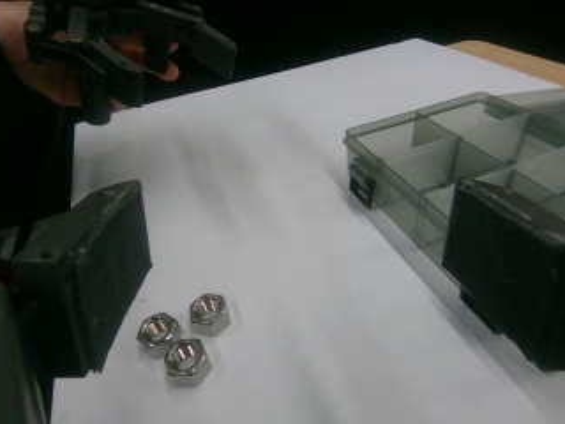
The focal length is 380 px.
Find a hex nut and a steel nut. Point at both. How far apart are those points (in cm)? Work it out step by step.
Hex nut: pixel (186, 359), depth ≈ 20.5 cm
Steel nut: pixel (159, 333), depth ≈ 22.0 cm
Difference in the image plane ≈ 2.1 cm
Depth difference = 22.0 - 20.5 = 1.5 cm
Total distance = √(difference in the image plane² + depth difference²) = √(2.1² + 1.5²) = 2.6 cm
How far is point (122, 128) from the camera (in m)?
0.464
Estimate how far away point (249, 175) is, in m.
0.342
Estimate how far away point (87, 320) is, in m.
0.068
